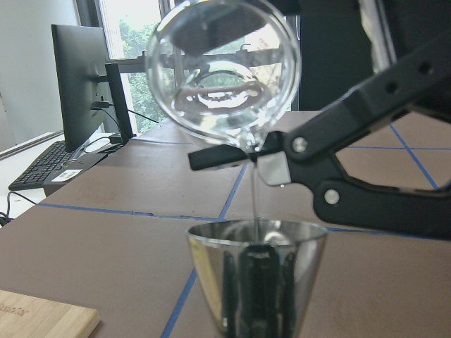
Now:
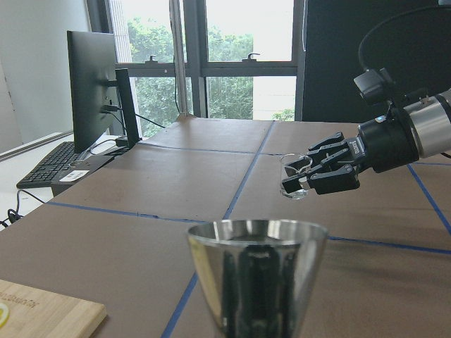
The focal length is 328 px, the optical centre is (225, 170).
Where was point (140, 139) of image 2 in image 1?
[134, 135]
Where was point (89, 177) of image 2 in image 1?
[82, 176]
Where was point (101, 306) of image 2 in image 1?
[94, 312]
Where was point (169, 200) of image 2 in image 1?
[164, 196]
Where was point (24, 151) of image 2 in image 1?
[16, 152]
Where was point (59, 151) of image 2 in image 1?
[52, 151]
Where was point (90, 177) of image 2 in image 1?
[83, 175]
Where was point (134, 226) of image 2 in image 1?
[128, 225]
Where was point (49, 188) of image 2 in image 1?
[41, 189]
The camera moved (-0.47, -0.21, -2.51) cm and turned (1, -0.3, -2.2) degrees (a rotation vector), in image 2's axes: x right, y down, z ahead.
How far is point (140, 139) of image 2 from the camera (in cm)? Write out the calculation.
In image 1: (134, 135)
Lens distortion: small
Without the rotation = (134, 135) rotated by (-1, 0.3, 2.2) degrees = (137, 137)
Shift in x = 137 - 140 = -3 px, too small to triangulate
Depth ≈ 118.3 cm
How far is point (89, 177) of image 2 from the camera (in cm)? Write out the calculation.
In image 1: (82, 176)
Lens distortion: small
Without the rotation = (82, 176) rotated by (-1, 0.3, 2.2) degrees = (84, 176)
Shift in x = 84 - 89 = -5 px, too small to triangulate
Depth ≈ 83.6 cm
